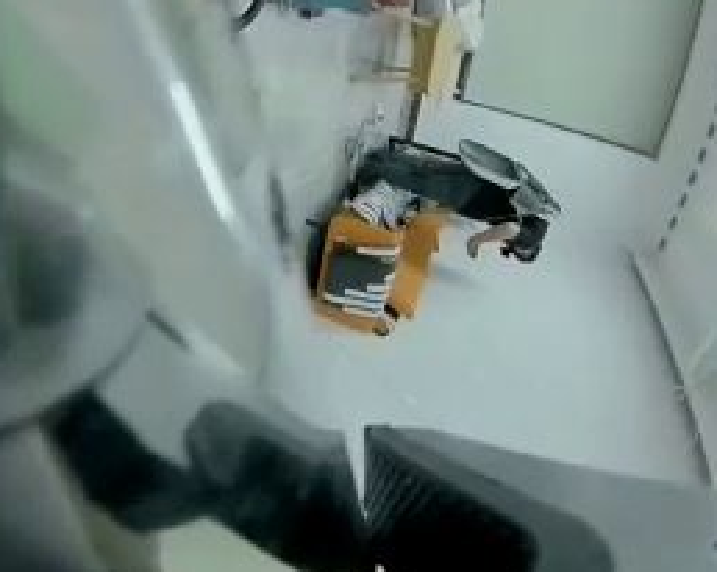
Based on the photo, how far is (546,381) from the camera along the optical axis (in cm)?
265.2

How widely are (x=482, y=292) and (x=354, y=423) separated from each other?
169.9 cm

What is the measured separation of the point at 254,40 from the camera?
1.25 metres

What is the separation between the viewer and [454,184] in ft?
9.64

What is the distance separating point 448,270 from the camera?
3.46m

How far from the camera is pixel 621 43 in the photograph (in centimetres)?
349.4

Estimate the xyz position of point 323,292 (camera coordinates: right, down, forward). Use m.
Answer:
(-0.202, 0.043, 2.493)

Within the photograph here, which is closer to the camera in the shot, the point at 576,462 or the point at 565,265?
the point at 576,462

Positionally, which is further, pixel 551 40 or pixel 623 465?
pixel 551 40

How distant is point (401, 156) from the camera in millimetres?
3108

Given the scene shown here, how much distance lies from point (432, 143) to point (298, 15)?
325.7 centimetres

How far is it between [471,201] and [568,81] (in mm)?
2150

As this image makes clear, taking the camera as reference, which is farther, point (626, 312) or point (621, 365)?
point (626, 312)

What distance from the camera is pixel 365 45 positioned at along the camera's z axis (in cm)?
233.0

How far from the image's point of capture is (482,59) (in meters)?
3.99

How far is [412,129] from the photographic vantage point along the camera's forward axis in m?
4.50

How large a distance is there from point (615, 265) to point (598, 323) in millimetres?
1285

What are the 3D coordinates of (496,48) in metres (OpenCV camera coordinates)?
(1.493, -2.367, 3.893)

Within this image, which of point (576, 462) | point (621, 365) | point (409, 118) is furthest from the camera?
point (409, 118)

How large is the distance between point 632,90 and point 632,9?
78.1cm

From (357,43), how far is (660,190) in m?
3.63

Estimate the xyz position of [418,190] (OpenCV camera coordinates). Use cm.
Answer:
(43.8, -67.7, 297.5)

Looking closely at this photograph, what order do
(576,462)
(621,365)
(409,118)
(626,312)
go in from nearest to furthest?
(576,462) → (621,365) → (626,312) → (409,118)
